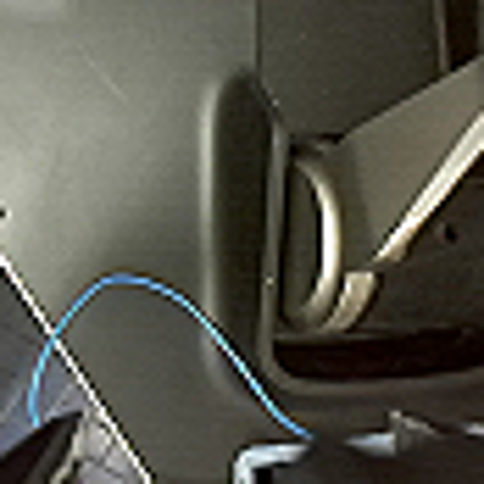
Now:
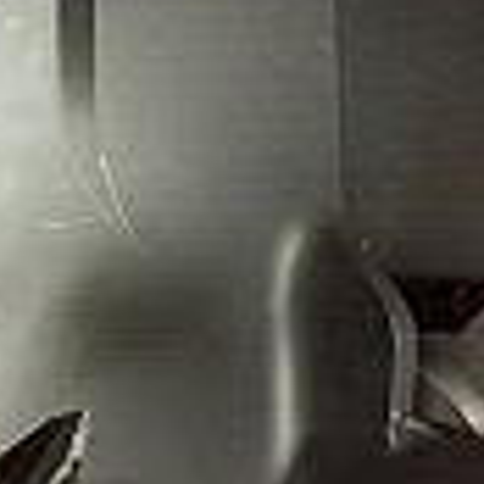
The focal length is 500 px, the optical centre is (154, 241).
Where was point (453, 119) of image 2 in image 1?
[349, 22]
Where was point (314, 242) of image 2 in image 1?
[231, 90]
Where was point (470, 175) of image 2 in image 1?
[359, 63]
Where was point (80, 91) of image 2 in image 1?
out of view
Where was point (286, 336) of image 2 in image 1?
[210, 152]
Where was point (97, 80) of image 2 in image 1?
out of view
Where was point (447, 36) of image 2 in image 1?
out of view
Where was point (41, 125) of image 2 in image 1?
[50, 3]
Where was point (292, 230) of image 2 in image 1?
[217, 83]
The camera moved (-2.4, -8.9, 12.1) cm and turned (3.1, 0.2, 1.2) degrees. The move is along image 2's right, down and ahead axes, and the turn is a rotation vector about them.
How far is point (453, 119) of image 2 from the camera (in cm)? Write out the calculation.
Same point in image 1: (349, 22)
Lens distortion: small
Corrected for the turn = (349, 22) rotated by (-3.1, -0.2, -1.2) degrees = (339, 50)
Disparity in x = 339 - 453 = -114 px
Pixels from centre = 339 - 154 = 185 px
Depth = (focal length · move right - pixels from centre · move ahead) / disparity = (500 · (-2.4) - 185 · 12.1) / (-114) = (-1200 - 2238.5) / (-114) = -3438.5 / (-114) = 30.2 cm
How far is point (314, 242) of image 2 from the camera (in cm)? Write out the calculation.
Same point in image 1: (231, 90)
Lens distortion: small
Corrected for the turn = (231, 90) rotated by (-3.1, -0.2, -1.2) degrees = (225, 118)
Disparity in y = 118 - 242 = -124 px
Pixels from centre = 118 - 241 = -123 px
Depth = (focal length · move down - pixels from centre · move ahead) / disparity = (500 · (-8.9) - (-123) · 12.1) / (-124) = (-4450 - (-1488.3)) / (-124) = -2961.7 / (-124) = 23.9 cm
